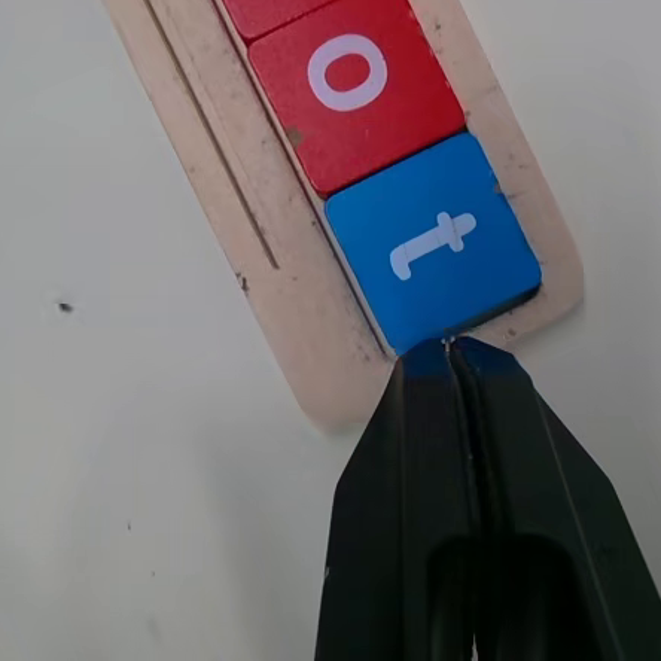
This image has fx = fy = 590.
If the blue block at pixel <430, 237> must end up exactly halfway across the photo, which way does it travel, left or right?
Left.
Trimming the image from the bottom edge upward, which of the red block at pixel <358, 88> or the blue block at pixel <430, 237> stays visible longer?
The red block.
